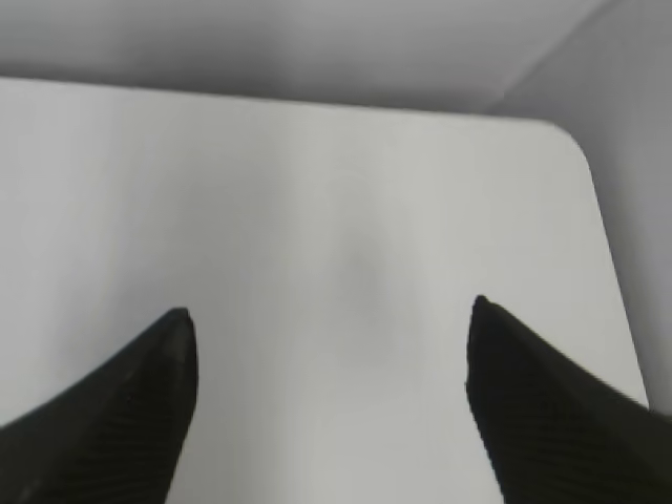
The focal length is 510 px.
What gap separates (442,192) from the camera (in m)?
0.275

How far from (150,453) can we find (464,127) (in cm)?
25.0

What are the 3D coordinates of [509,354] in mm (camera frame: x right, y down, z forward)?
(32, 23, 97)

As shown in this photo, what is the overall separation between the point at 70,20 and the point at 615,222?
323mm

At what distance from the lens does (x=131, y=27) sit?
10.28 inches

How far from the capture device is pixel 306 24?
274mm

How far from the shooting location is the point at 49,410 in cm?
7.8

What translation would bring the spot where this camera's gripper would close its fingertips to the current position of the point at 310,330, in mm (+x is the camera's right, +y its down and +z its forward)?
(-11, 18, 108)

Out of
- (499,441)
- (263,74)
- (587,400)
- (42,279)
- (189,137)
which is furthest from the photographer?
(263,74)

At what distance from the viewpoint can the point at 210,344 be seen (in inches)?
8.49

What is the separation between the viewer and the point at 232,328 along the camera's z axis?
0.220m

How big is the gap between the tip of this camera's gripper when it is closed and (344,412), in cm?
11.3

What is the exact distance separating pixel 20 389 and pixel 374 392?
5.47 inches

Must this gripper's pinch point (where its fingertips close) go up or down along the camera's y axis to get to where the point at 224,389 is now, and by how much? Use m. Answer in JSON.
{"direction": "down", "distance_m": 0.038}

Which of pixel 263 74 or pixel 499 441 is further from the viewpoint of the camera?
pixel 263 74

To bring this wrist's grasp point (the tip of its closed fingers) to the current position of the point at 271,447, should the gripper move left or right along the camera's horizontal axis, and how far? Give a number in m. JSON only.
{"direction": "left", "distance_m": 0.026}

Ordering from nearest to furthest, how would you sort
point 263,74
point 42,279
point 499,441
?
point 499,441 < point 42,279 < point 263,74

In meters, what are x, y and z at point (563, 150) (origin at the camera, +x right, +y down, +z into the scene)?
(0.135, -0.049, 0.311)

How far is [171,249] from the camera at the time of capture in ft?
0.737

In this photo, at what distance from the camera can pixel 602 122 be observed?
326 millimetres

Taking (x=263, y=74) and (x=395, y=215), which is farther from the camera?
(x=263, y=74)

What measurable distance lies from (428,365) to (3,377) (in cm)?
17.3

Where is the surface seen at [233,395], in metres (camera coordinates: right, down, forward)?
(-0.043, 0.066, 0.212)

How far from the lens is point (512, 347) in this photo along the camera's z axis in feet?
0.319

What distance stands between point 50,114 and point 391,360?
0.188 metres

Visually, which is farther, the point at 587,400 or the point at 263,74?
the point at 263,74
